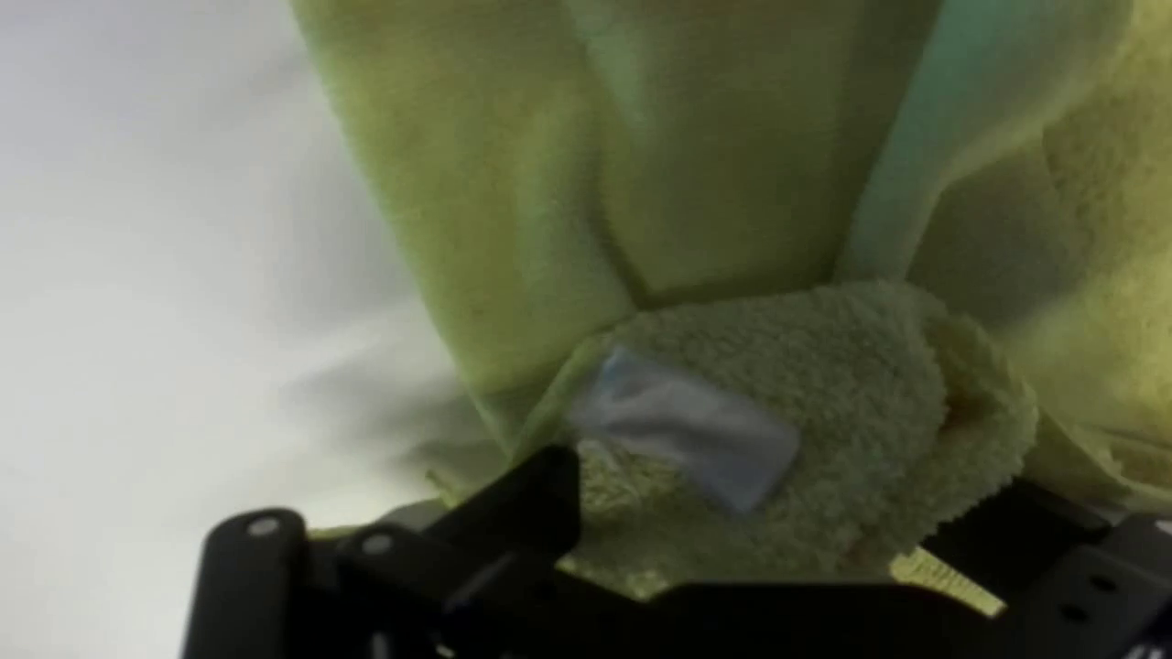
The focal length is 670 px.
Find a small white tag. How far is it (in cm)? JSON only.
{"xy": [648, 408], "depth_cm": 13.2}
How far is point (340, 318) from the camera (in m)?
0.156
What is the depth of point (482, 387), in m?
0.152
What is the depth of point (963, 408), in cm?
12.9
